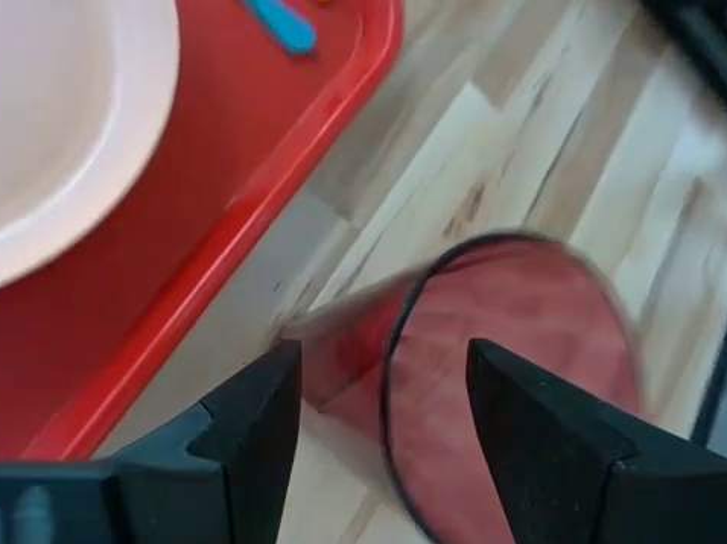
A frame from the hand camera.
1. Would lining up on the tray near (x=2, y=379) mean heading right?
No
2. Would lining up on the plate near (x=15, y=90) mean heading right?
No
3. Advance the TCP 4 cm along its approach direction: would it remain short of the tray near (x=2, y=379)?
Yes
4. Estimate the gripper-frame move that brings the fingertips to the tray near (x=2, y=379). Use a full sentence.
Using the gripper's own axes, the move from the fingertips to the tray near (x=2, y=379) is 16 cm left, 6 cm down and 9 cm forward.
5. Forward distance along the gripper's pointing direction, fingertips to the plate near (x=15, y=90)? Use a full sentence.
Measured along the approach axis, the fingertips are short of the plate near (x=15, y=90) by 14 cm.
